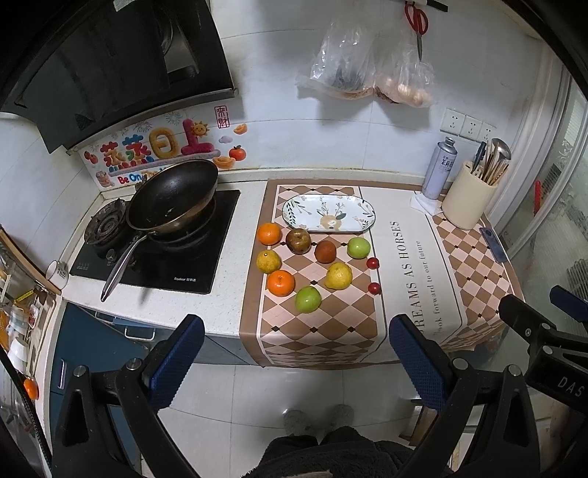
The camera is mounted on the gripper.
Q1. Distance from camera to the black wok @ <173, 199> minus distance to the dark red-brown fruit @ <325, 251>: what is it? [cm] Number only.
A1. 11.6

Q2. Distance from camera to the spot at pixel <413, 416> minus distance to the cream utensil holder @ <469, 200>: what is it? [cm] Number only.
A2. 30.3

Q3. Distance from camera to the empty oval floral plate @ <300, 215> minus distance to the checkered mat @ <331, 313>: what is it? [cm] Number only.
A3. 18.2

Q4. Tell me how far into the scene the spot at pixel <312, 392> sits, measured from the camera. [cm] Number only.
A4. 101.6

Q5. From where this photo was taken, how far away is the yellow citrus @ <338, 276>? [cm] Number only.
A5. 50.3

